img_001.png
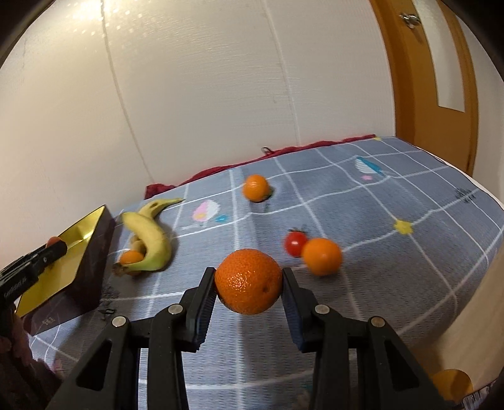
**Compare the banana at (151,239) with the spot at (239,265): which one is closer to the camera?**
The spot at (239,265).

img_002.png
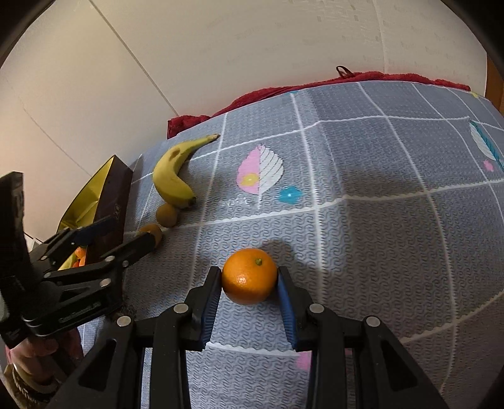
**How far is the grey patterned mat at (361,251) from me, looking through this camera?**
4.1 in.

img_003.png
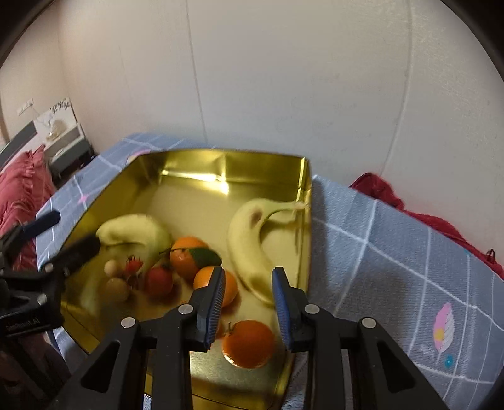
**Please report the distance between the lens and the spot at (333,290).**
6.5 in.

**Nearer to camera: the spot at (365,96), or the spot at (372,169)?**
The spot at (365,96).

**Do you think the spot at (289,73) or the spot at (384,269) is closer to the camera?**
The spot at (384,269).

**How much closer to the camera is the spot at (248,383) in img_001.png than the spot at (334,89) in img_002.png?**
3.8 in.

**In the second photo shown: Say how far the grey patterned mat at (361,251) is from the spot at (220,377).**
4.8 in.

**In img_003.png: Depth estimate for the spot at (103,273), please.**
7.4 in.

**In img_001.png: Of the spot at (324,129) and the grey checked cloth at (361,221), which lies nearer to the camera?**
The grey checked cloth at (361,221).

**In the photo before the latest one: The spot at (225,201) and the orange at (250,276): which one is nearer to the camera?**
The orange at (250,276).

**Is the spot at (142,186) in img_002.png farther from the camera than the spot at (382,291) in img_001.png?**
Yep.

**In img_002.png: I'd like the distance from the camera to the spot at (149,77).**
9.4 in.

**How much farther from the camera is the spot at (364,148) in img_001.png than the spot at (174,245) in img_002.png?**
8.1 in.

